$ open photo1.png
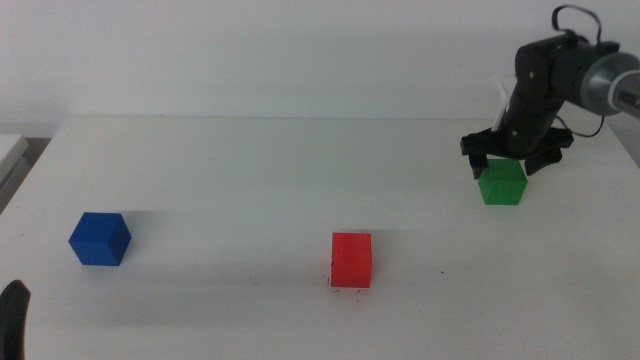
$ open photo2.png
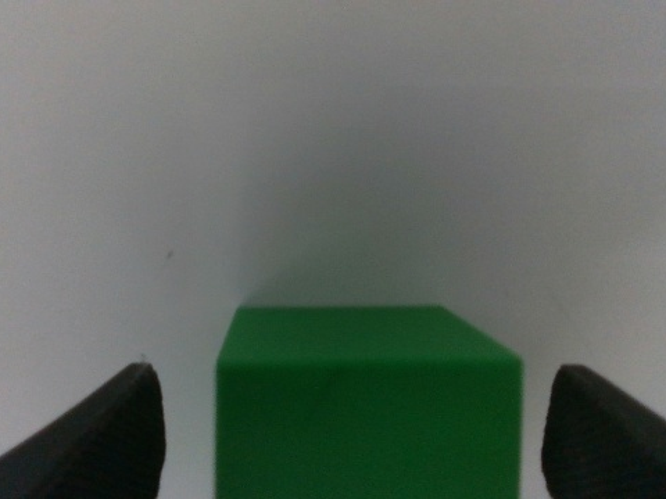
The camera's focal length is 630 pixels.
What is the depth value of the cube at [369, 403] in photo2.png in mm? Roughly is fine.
118
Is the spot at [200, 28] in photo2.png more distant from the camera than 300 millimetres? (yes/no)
no
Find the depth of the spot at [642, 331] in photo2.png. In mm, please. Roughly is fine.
165
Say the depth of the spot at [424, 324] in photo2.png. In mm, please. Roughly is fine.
155
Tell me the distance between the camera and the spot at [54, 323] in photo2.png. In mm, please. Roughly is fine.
147
